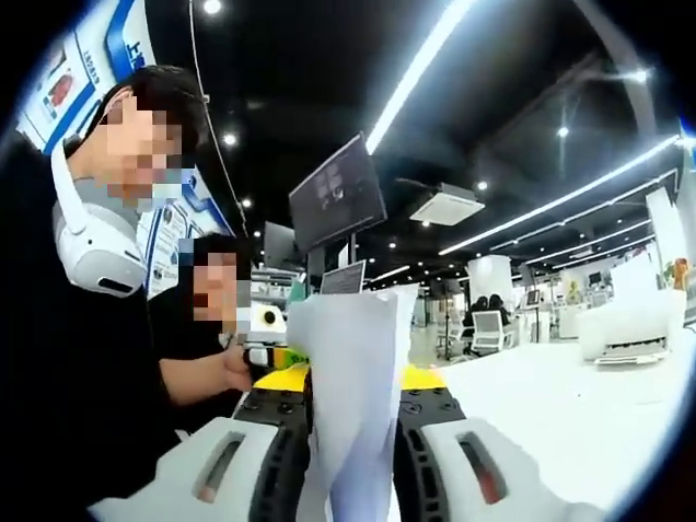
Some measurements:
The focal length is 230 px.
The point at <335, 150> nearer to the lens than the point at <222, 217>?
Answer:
yes
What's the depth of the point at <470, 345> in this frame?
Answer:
roughly 3.21 metres
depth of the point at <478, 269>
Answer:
roughly 5.41 metres
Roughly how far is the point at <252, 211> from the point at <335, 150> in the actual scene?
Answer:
roughly 2.31 metres
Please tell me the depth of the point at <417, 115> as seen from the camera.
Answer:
roughly 2.04 metres
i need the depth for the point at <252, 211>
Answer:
roughly 4.16 metres
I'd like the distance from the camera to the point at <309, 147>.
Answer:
roughly 2.62 metres
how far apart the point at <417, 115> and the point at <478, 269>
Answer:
roughly 4.69 metres
